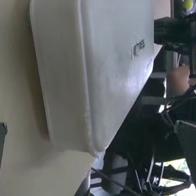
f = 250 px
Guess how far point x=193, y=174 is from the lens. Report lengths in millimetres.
Point x=193, y=174 sits about 95 mm away.
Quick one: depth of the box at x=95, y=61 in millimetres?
I'd say 104 mm.
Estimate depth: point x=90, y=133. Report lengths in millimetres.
Depth: 114 mm.
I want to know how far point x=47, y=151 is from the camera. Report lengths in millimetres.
About 135 mm.
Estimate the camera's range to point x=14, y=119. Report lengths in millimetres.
It's 107 mm away.
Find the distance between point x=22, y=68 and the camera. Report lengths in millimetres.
Somewhere near 108 mm.
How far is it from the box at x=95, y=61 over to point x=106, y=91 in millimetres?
They're about 20 mm apart.
